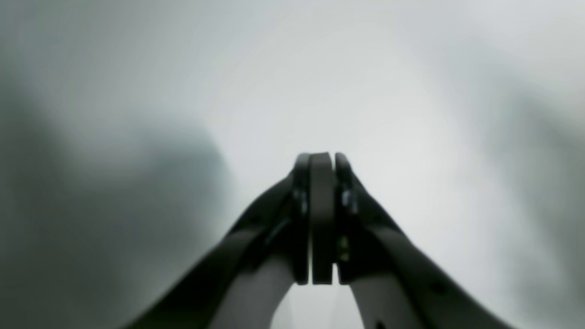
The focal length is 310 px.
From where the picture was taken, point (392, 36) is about 22 centimeters away.
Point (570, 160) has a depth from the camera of 18 centimeters.
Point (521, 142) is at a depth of 18 centimeters.
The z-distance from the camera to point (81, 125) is 25 centimeters.
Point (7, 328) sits 22 centimeters from the camera.
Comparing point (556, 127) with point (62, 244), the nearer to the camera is point (556, 127).
